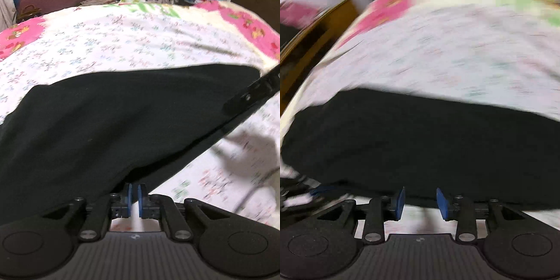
how much further back is the white flower-printed bedsheet near (x=112, y=43) compared to the long black fabric pants near (x=101, y=129)
Give it in centimetres. Return JSON. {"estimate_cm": 17.0}
how much further back is pixel (x=139, y=63) compared to pixel (x=128, y=160)
Give it in centimetres. Return JSON. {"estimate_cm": 13.2}
how much further back is pixel (x=157, y=108) compared to pixel (x=169, y=176)
Give it in centimetres. Return JSON. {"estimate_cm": 3.5}
how much further back is pixel (x=140, y=26) compared to pixel (x=21, y=208)
Give it in centimetres. Return JSON. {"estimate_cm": 31.2}
Estimate how far from the lens pixel (x=159, y=85) is. Give it in centimetres. Return JSON. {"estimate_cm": 24.2}
Not the pixel distance, the real one: how far is the white flower-printed bedsheet near (x=112, y=43) from the long black fabric pants near (x=101, y=129) in centimetres? Return JSON. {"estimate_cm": 30.0}
